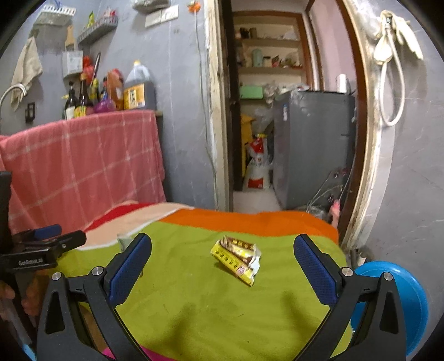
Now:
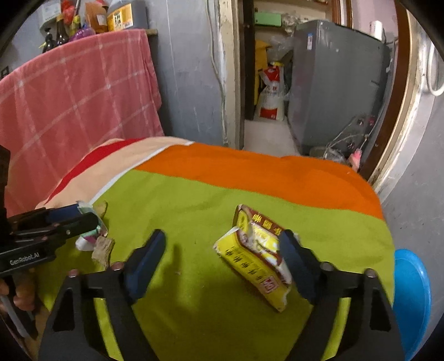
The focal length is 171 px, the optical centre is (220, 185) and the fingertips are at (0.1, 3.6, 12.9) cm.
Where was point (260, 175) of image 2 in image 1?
[239, 223]
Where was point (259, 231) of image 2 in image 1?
[236, 248]
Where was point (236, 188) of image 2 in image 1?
[223, 230]
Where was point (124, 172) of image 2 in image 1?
[149, 222]
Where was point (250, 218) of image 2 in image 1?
[230, 240]
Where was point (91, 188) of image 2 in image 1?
[124, 229]
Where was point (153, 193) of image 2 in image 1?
[172, 235]
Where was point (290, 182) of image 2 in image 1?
[258, 225]
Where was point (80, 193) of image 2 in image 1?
[114, 232]
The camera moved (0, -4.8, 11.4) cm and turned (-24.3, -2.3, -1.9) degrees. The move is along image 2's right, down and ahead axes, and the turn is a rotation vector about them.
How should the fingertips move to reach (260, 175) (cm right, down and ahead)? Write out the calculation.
Same point in image 1: (239, 223)
Lens distortion: too large to triangulate
Depth by eye ≈ 18.6 cm
Right of the camera = (x − centre x) × depth ÷ focal length = (260 − 220) × 18.6 ÷ 171 = 4.4 cm
Down from the camera = (y − centre y) × depth ÷ focal length = (175 − 185) × 18.6 ÷ 171 = -1.1 cm
From the fingertips = (right, down, depth) − fingertips = (4.4, -1.1, 18.6) − (0.1, 3.6, 12.9) = (4.3, -4.7, 5.7) cm
If I closed now, would that point be between the fingertips? no
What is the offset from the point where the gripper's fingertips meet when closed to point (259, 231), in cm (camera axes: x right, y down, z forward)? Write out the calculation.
Same point in image 1: (236, 248)
Lens distortion: small
Corrected for the turn = (236, 248) rotated by (24.3, 2.3, 1.9) degrees = (241, 173)
Disparity in y = 173 − 231 = -58 px
Pixels from centre = 173 − 185 = -12 px
Depth = (focal length × move down − pixels from centre × move ahead) ÷ disparity = (171 × (-4.8) − (-12) × 11.4) ÷ (-58) = (-820.8 − (-136.8)) ÷ (-58) = -684 ÷ (-58) = 11.8 cm
Right of the camera ≈ 2.8 cm
Down from the camera ≈ 3.3 cm
From the fingertips = (right, down, depth) − fingertips = (2.8, 3.3, 11.8) − (0.1, 3.6, 12.9) = (2.7, -0.3, -1.1) cm
If I closed now, would that point be between the fingertips? maybe
